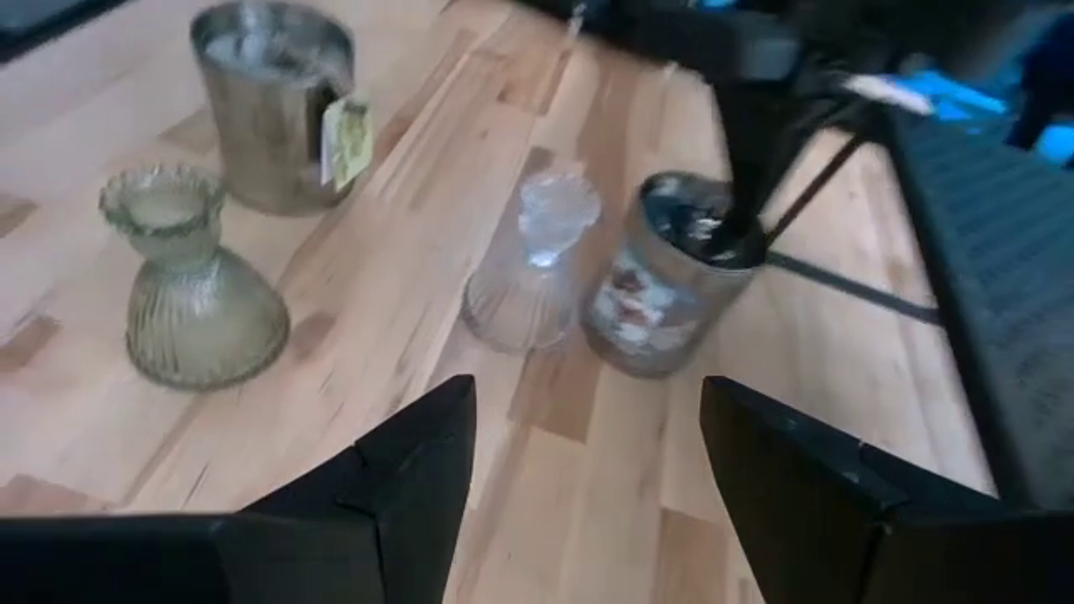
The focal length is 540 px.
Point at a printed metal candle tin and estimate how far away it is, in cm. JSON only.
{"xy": [670, 275], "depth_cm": 26.6}
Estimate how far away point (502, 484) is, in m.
0.262
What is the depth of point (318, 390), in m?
0.265
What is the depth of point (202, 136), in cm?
34.3
